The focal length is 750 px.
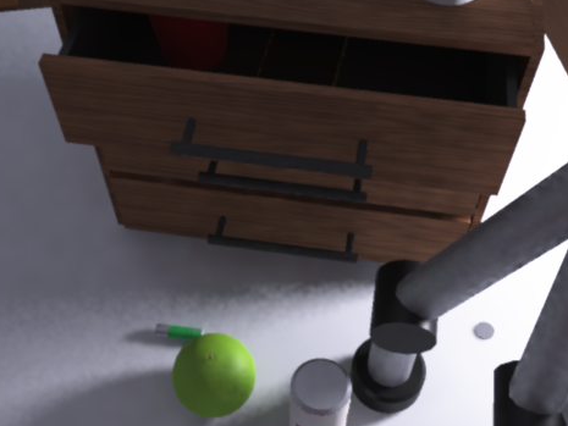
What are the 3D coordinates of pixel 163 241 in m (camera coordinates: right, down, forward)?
(-0.142, 0.033, 0.891)

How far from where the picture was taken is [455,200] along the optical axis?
2.460 ft

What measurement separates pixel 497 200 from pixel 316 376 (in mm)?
397

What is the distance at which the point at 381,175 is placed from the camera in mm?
647

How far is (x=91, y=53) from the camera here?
686mm

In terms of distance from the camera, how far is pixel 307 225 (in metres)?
0.82

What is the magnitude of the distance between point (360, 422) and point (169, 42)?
418 mm

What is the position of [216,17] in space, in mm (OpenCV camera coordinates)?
(-55, -161, 626)

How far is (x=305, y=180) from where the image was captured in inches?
29.96

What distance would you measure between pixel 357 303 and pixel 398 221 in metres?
0.11

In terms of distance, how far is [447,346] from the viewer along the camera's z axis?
0.81 m

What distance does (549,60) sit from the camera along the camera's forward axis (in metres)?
1.07

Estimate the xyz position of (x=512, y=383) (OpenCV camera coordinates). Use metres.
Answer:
(0.180, 0.135, 0.591)

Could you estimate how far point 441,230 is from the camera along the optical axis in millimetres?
793

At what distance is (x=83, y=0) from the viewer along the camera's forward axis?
2.081 ft
